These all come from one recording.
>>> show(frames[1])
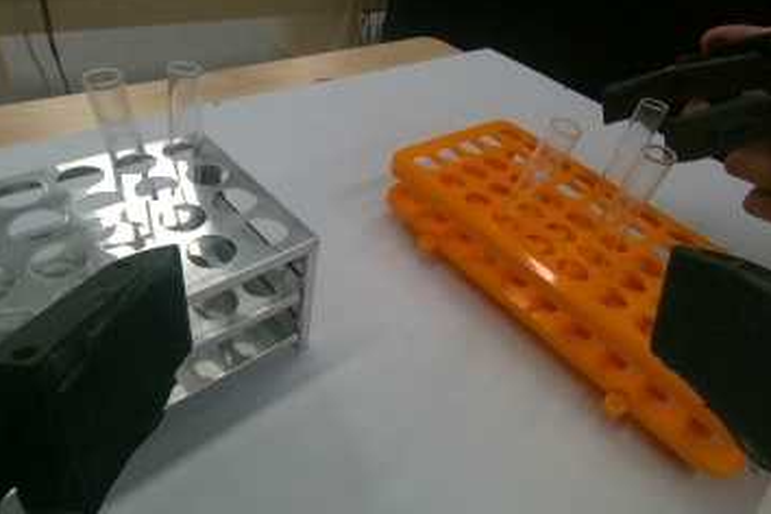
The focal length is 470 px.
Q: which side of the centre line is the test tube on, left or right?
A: left
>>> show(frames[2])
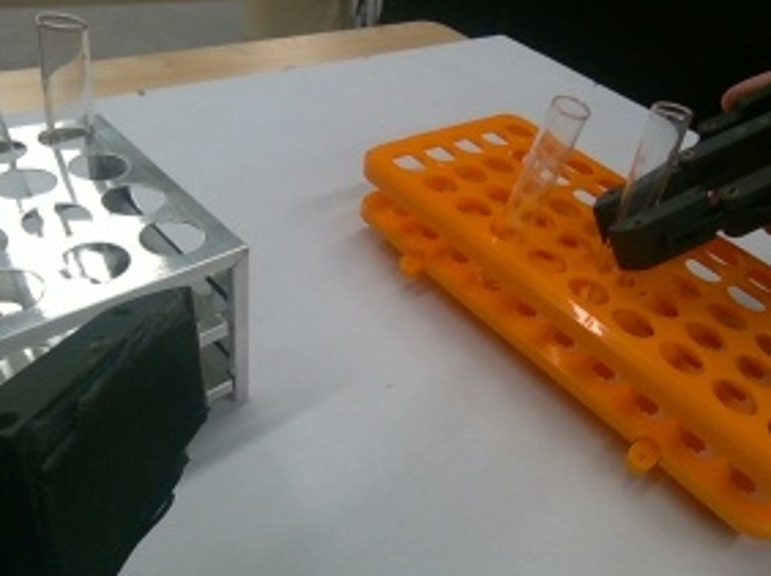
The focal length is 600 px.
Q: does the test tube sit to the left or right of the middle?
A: left
